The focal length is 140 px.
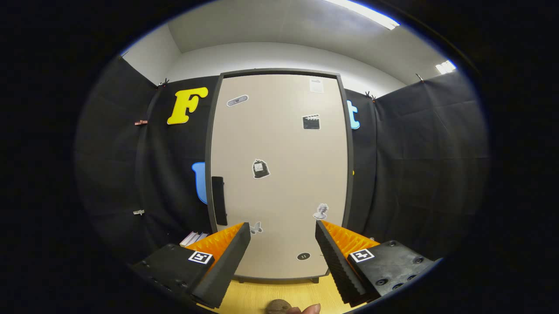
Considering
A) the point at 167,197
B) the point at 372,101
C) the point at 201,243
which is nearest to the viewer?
the point at 201,243

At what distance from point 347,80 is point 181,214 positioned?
6.533ft

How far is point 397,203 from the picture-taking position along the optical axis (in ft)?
2.440

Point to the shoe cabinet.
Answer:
(279,174)

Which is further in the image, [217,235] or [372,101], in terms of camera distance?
[372,101]

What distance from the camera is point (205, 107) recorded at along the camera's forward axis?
0.810 m

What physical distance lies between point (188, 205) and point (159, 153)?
455 mm

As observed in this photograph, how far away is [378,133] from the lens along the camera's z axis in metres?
0.936

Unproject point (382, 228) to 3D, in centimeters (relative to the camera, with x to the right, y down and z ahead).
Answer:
(79.4, 60.1, 81.9)

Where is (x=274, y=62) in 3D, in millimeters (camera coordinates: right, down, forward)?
(-85, -1121, 1058)

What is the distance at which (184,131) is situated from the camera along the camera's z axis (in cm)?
77.9

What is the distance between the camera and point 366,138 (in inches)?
36.24

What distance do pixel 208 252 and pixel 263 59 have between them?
157.0 centimetres

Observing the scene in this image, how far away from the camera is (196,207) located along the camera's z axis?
0.769 m

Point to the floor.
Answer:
(279,296)

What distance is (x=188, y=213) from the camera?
29.39 inches

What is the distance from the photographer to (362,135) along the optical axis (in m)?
0.915

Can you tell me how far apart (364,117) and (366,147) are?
26.2cm

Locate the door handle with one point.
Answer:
(219, 199)

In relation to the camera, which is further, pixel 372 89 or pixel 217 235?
pixel 372 89
